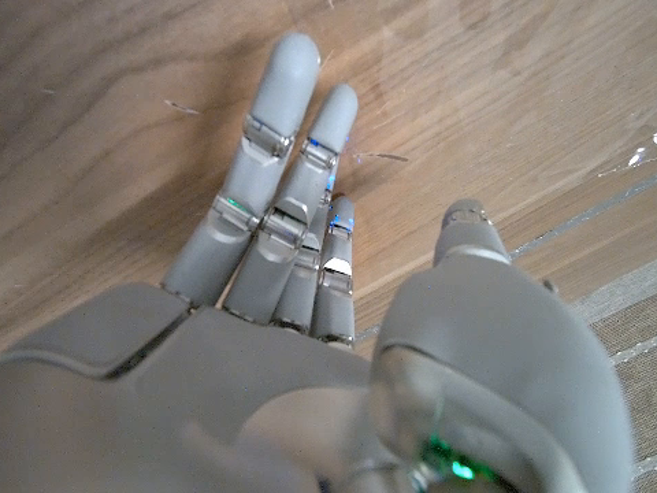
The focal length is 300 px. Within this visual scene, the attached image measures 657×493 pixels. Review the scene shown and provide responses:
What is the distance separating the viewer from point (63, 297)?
15.2cm

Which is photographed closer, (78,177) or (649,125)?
(78,177)

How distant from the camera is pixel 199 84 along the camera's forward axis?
0.355 feet

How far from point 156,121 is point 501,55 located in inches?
5.88

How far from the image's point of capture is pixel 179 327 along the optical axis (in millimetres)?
65

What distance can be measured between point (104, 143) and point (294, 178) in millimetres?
75

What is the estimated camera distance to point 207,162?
129 mm

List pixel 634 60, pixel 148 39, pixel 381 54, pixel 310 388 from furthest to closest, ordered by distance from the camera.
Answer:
1. pixel 634 60
2. pixel 381 54
3. pixel 148 39
4. pixel 310 388

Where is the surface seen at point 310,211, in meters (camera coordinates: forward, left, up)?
(0.101, 0.006, 0.011)

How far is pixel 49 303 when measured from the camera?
0.15 m

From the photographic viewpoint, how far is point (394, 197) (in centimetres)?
18.2

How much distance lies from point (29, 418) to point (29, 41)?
100 millimetres

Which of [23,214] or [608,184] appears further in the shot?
[608,184]

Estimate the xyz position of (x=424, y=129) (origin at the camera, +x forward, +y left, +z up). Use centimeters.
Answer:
(15.6, -4.7, 5.4)

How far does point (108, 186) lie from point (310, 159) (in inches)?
3.47

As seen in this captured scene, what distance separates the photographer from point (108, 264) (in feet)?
0.48

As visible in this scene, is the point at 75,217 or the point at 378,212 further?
the point at 378,212

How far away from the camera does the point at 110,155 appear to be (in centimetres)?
11.3

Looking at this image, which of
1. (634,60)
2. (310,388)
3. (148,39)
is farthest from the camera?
(634,60)

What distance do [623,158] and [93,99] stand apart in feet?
1.04

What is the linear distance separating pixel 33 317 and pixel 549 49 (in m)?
0.29

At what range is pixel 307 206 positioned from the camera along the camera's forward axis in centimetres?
10.1

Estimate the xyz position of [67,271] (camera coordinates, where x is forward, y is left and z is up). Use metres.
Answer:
(0.142, 0.130, -0.012)
